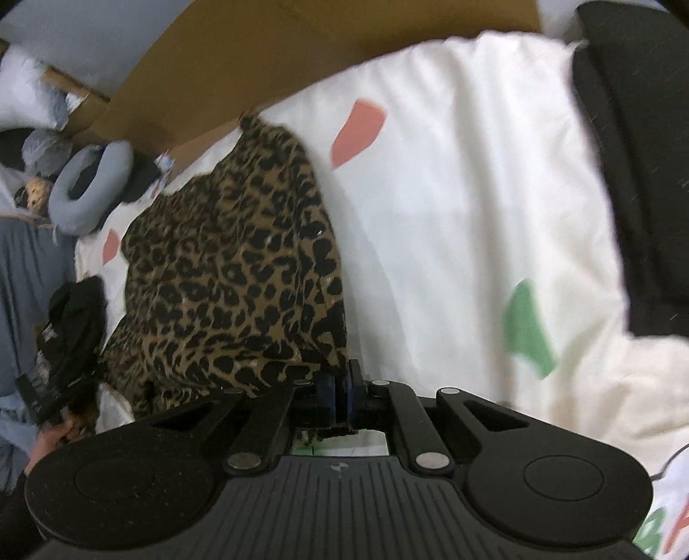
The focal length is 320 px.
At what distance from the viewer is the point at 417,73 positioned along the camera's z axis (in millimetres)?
208

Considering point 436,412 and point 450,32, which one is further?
point 450,32

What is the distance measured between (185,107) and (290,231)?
38.5 centimetres

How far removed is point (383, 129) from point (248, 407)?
0.219 metres

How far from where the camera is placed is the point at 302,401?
94 millimetres

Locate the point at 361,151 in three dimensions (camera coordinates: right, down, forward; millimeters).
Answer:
(11, -114, 230)

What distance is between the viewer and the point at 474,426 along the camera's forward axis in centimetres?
6.9

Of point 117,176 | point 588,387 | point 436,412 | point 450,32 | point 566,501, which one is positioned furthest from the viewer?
point 117,176

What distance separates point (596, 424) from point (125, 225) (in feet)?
2.322

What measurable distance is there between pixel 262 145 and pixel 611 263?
0.996 ft

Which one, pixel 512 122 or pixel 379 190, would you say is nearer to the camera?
pixel 512 122

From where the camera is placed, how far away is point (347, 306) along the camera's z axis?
20.7 cm

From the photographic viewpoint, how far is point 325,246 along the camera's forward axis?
20.3 cm

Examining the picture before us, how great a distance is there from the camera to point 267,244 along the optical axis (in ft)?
0.800

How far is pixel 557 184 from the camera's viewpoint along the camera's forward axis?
143 millimetres

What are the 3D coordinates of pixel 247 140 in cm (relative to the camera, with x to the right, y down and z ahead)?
(-10.6, -16.8, 29.8)

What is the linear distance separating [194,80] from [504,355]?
0.501m

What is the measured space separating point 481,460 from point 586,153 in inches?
6.96

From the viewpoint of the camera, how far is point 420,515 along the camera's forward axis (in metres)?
0.044

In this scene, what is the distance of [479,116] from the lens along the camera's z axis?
173 millimetres

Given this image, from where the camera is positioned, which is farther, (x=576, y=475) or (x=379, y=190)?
(x=379, y=190)

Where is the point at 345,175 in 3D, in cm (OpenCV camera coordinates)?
(-0.2, -9.4, 23.4)

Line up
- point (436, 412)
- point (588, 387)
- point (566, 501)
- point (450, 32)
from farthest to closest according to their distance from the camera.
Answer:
point (450, 32)
point (588, 387)
point (436, 412)
point (566, 501)
